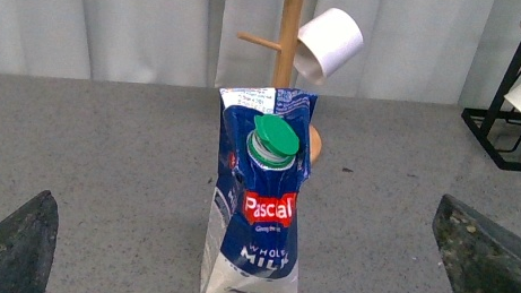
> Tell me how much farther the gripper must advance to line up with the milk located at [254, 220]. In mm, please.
It's 128 millimeters.
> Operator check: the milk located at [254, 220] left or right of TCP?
Going by the photo, right.
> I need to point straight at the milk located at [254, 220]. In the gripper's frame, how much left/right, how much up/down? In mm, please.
It's 22 millimeters to the right and 118 millimeters down in the gripper's frame.
